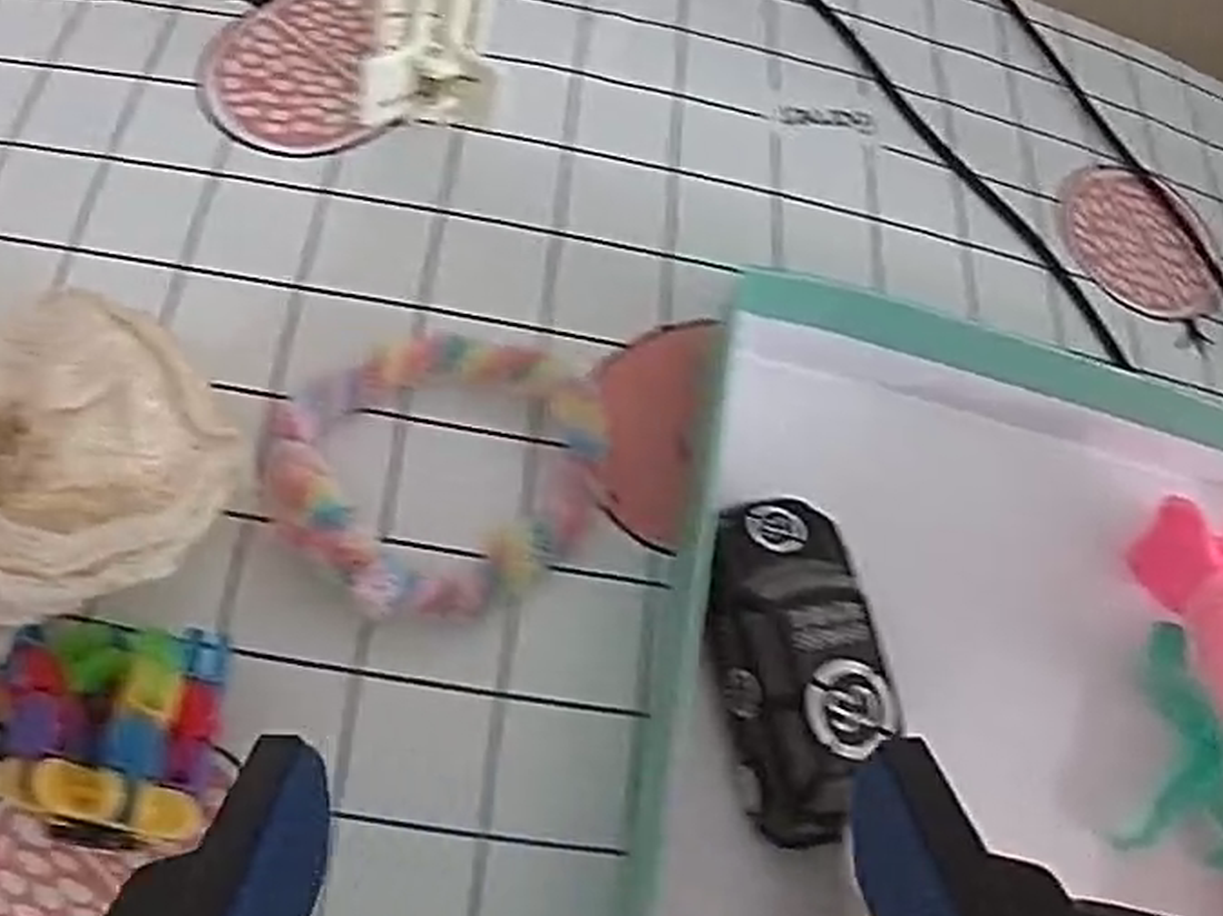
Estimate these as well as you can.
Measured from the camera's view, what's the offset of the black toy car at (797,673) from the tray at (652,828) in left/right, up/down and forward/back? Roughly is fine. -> 1 in right, 1 in up, 0 in forward.
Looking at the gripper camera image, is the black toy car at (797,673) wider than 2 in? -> No.
